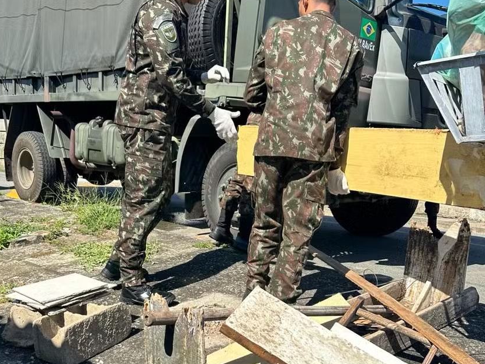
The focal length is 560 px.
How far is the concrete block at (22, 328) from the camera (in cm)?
297.5
